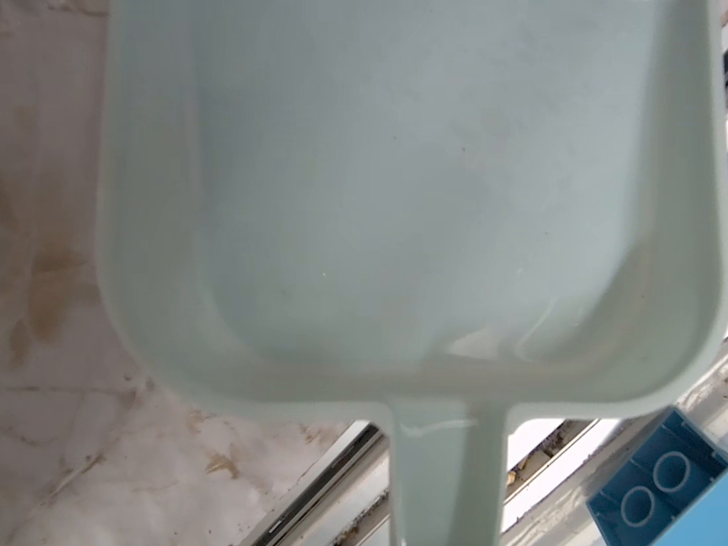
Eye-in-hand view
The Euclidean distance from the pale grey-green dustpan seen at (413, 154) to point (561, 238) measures 1.6 inches.
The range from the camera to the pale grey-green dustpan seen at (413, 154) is 4.4 inches.
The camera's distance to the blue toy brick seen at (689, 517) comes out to 4.4 inches.
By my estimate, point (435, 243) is 4.2 inches from the camera.
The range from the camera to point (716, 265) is 3.2 inches.
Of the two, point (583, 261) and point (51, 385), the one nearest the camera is point (583, 261).
